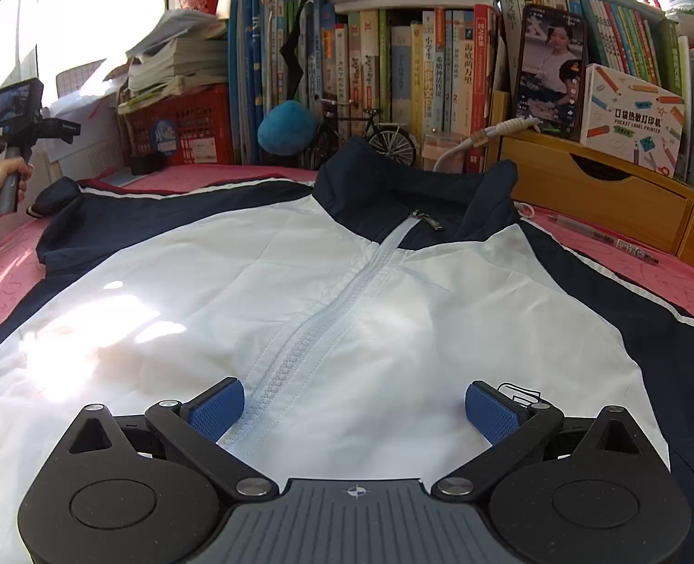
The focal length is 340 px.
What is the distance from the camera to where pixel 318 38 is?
1.244ft

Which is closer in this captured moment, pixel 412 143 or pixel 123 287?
pixel 123 287

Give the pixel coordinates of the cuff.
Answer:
(50, 196)

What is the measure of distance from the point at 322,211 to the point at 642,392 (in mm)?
263

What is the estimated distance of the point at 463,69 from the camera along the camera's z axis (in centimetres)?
33.4

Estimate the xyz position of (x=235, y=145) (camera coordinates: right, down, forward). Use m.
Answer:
(-0.172, -0.210, 0.483)

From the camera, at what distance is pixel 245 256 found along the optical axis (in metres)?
0.248

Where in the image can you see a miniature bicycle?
(372, 137)

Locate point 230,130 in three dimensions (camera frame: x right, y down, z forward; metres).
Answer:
(-0.179, -0.234, 0.472)

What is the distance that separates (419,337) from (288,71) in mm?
421

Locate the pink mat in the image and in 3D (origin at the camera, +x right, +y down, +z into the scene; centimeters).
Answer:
(211, 173), at (-20.3, -16.4, 47.5)

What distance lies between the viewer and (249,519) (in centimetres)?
4.4

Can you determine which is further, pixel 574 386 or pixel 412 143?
pixel 412 143

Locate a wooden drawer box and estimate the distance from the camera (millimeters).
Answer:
[597,194], 290 millimeters

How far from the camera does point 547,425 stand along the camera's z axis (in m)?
0.071

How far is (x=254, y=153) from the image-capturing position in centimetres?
48.2

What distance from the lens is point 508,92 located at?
33.5 cm

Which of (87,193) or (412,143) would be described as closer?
(412,143)

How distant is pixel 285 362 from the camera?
0.524 feet

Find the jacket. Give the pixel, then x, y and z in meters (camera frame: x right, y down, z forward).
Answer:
[349, 286], at (0.002, 0.003, 0.216)

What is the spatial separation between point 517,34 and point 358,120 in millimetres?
235

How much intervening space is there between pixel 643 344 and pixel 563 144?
238mm

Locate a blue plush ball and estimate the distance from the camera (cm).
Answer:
(287, 128), 40.6 cm
